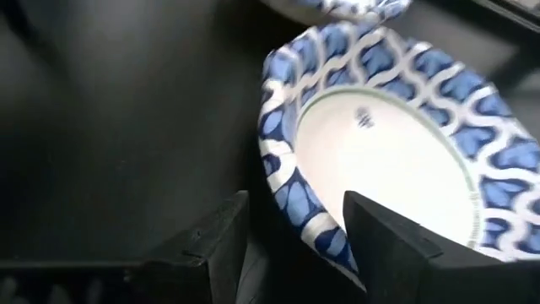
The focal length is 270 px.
Q1. Are my fingertips within 2 in of the patterned bowl at pixel x=388, y=160?
A1. Nope

